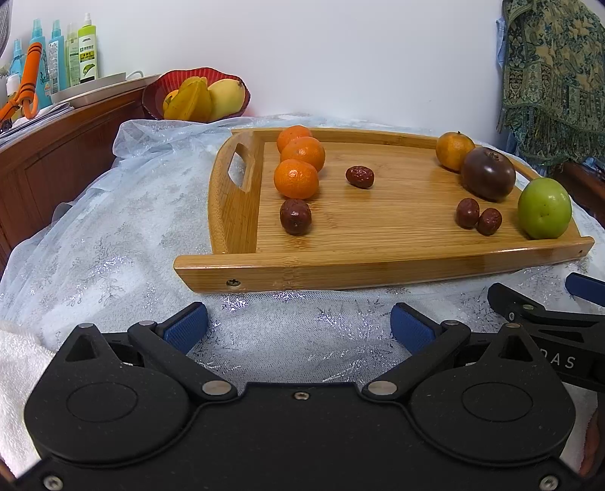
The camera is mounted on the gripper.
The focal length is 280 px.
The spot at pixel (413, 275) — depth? Approximately 0.160 m.
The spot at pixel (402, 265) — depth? Approximately 0.153 m.
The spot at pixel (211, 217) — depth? Approximately 0.169 m.
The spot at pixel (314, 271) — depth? Approximately 0.150 m.
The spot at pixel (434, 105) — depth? Approximately 0.640 m.
